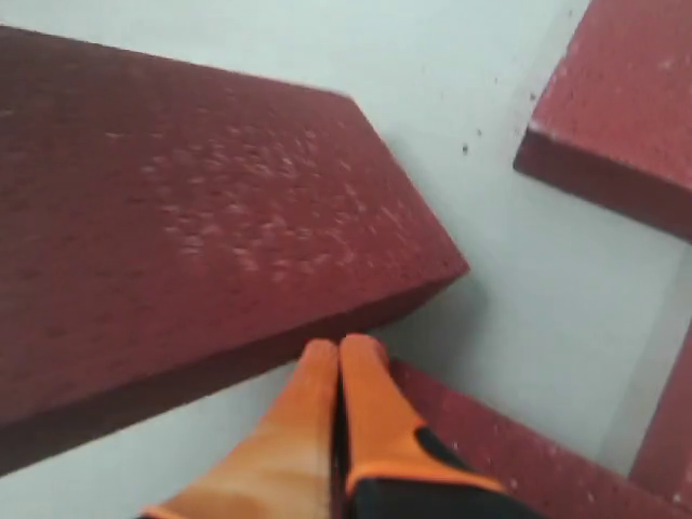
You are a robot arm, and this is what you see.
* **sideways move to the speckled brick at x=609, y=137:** 12 centimetres to the right
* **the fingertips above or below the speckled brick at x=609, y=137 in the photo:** below
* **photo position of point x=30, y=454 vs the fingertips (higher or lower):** lower
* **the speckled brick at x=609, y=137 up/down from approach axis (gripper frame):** 3 centimetres up
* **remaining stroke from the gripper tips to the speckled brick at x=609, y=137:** 14 centimetres
